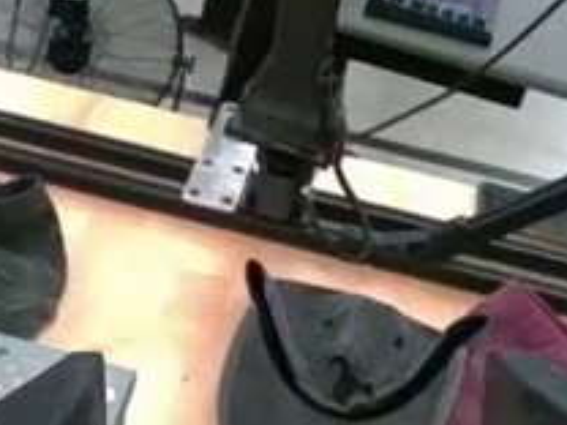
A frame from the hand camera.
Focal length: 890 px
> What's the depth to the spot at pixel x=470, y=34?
109.9 cm
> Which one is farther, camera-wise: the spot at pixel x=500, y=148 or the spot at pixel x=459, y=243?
the spot at pixel x=500, y=148
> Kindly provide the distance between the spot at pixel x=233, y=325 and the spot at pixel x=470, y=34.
56.0 cm
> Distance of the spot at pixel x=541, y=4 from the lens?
127.4 cm
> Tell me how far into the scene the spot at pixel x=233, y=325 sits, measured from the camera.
71.4 cm
